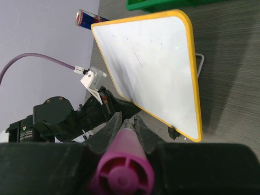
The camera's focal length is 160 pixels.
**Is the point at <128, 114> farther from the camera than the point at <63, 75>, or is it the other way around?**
It's the point at <63, 75>.

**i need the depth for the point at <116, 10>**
The point at <116, 10> sits about 57.7cm away.

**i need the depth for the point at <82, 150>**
Approximately 3.6cm.

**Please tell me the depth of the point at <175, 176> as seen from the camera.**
Roughly 3.0cm from the viewpoint.

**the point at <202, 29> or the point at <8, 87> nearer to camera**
Pretty sure it's the point at <202, 29>.

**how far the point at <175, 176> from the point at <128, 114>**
About 38.4cm.

